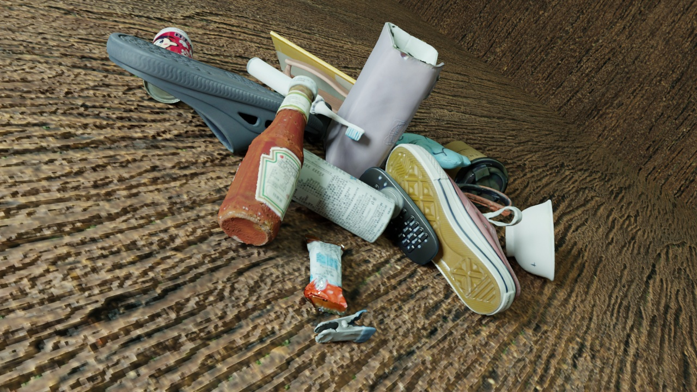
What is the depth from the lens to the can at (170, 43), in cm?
64.5
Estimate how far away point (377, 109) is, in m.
0.63
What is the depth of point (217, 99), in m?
0.54
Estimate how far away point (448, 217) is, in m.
0.58
